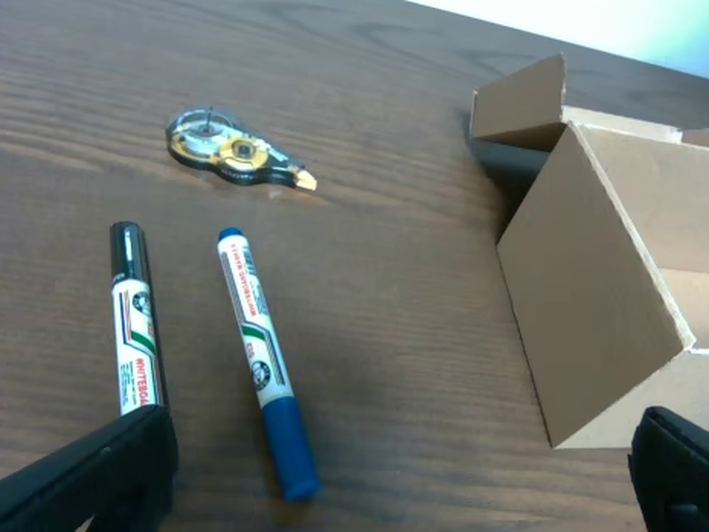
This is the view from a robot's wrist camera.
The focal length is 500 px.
The forward offset of the blue marker at 276,397 from the gripper's fingertips along the gripper's pointing direction is 9.0 cm.
Compared with the fingertips, the blue marker at 276,397 sits off to the side by 5.1 cm to the left.
The sideways correction needed to align the end effector with the box at 692,244 is 19.8 cm to the right.
Counting only the direction the gripper points, the box at 692,244 is ahead of the jaw tips by 23.2 cm.
